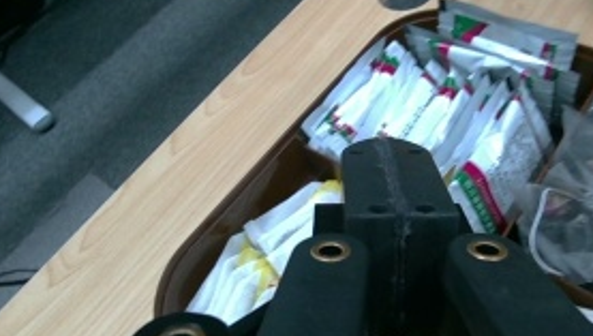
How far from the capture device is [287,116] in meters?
0.363

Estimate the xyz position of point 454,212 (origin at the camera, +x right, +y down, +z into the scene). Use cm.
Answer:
(3.1, 0.9, 8.6)

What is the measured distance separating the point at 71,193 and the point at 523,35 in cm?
138.9

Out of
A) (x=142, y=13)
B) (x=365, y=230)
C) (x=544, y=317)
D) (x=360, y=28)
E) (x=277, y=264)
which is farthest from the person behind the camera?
(x=142, y=13)

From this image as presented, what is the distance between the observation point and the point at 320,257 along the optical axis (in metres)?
0.077

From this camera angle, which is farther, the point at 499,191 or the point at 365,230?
the point at 499,191

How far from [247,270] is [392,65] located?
14.6cm

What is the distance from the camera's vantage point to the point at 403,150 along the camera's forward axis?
127mm

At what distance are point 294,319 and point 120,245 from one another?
0.302m

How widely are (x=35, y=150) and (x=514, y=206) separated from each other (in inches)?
63.29

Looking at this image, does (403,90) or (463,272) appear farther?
(403,90)

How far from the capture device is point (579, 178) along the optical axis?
0.654 ft

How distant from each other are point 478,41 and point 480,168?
81mm

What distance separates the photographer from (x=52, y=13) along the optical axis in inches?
79.04

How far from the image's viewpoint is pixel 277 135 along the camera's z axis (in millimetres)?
355

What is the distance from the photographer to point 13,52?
6.280 feet

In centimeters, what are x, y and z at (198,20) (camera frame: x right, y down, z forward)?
(-34.0, -52.0, 172.0)

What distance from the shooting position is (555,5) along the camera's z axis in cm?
35.0

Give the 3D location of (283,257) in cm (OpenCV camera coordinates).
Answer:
(-0.6, 4.9, 25.5)

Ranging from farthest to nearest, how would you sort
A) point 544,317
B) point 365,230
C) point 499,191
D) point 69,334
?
point 69,334, point 499,191, point 365,230, point 544,317

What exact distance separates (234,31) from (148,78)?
0.322 meters

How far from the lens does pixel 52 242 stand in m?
1.319
